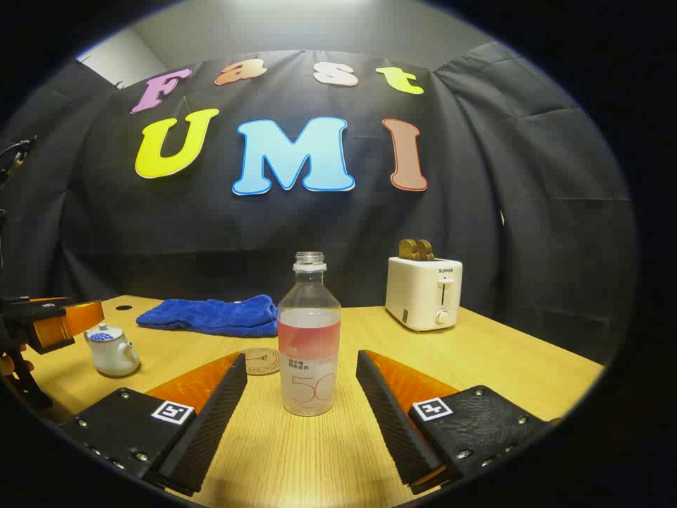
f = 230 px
Is the round coaster @ (261, 361) more remote from the camera than the surface at (209, 129)?
Answer:
nope
Give an estimate of the distance between the surface at (154, 264) and the round coaster @ (261, 361). Report lengths in millimeters.
Answer:
557 millimetres
What's the distance to the white toaster @ (425, 293) from the camera position? Report lengths in millimeters.
Answer:
395 millimetres
Any idea how far the white toaster @ (425, 293) is from the surface at (374, 140)? Report lengths in millimeters.
Answer:
520 millimetres
From the camera's point of view, is the surface at (331, 401) more than 130 millimetres away?
Answer:
yep
What's the as-the-crow-flies distance from the surface at (228, 351) to the surface at (430, 310)? Report lengths in millimeters.
Answer:
372 millimetres
Depth of the surface at (154, 264) from the viewer? Report lengths in millimeters.
Answer:
540 millimetres
Compare the depth of the surface at (324, 102) and the surface at (228, 351); which is closer to the camera?
Answer:
the surface at (228, 351)
